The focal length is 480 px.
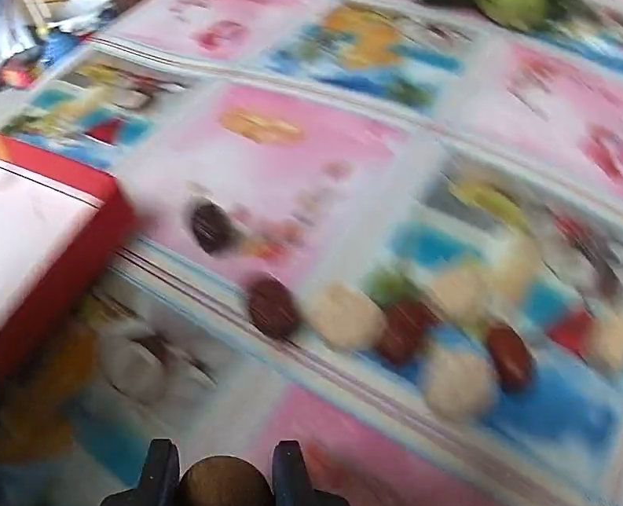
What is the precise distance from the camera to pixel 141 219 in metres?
0.239

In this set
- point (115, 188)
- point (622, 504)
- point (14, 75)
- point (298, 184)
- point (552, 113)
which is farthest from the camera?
point (14, 75)

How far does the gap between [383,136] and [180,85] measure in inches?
5.84

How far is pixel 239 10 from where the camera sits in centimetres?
38.1

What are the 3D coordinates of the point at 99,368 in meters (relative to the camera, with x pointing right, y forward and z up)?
(-0.090, 0.187, -0.048)

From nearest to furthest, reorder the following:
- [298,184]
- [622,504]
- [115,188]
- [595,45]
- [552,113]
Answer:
1. [622,504]
2. [115,188]
3. [298,184]
4. [552,113]
5. [595,45]

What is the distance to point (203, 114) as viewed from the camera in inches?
11.38

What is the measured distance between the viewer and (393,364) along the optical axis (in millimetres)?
179

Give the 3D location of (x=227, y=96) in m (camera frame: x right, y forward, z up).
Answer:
(-0.050, 0.298, 0.102)

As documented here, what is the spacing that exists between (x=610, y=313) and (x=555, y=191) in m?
0.071

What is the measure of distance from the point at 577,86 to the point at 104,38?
1.205 feet

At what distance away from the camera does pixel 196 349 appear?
190mm

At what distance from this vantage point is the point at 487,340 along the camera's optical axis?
0.175 meters

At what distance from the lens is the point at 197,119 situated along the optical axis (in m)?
0.286

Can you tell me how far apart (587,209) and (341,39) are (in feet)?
0.672

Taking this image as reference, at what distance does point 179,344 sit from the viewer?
0.631 feet

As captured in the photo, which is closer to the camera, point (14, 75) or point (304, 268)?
point (304, 268)

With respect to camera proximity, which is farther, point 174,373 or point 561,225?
point 561,225

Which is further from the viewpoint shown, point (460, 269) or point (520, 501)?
point (460, 269)

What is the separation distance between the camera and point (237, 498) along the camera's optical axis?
0.099 m

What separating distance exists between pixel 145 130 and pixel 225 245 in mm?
118

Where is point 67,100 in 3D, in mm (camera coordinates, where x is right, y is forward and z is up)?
(-173, 313, 119)

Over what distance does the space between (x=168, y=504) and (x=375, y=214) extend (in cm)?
16.6
